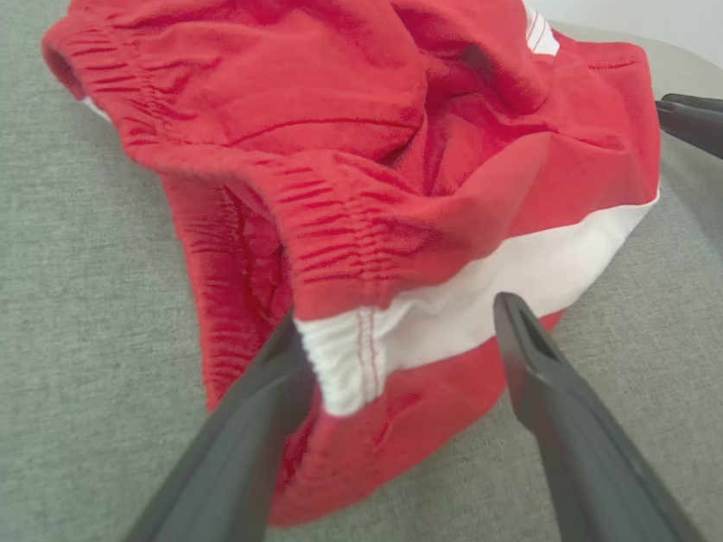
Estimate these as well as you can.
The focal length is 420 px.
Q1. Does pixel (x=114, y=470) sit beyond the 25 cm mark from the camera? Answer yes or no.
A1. no

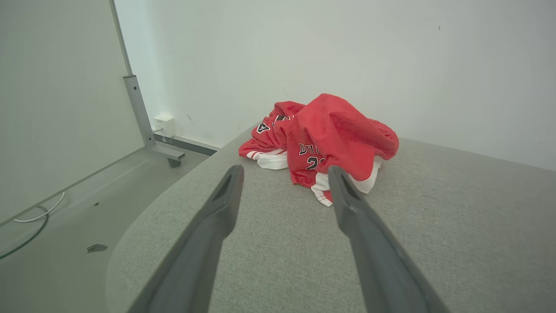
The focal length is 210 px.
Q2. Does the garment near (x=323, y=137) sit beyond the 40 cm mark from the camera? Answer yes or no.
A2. no

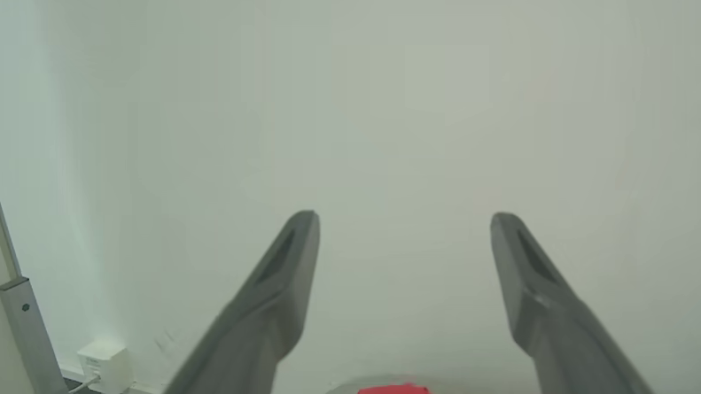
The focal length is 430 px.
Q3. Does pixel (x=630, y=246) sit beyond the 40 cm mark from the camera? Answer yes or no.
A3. yes

